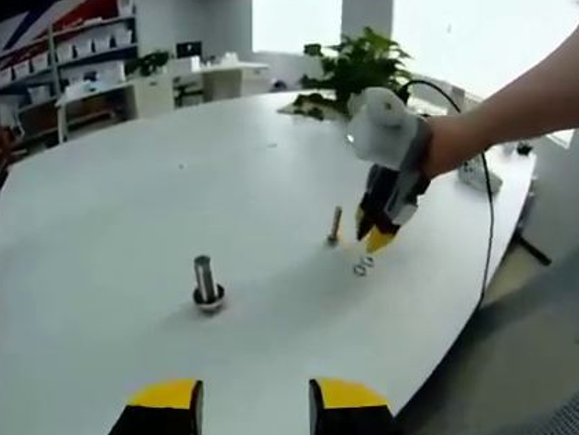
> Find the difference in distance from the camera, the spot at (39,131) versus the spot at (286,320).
313 cm
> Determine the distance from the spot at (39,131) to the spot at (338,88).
515 cm
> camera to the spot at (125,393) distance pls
21 cm
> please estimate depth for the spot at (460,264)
40 cm
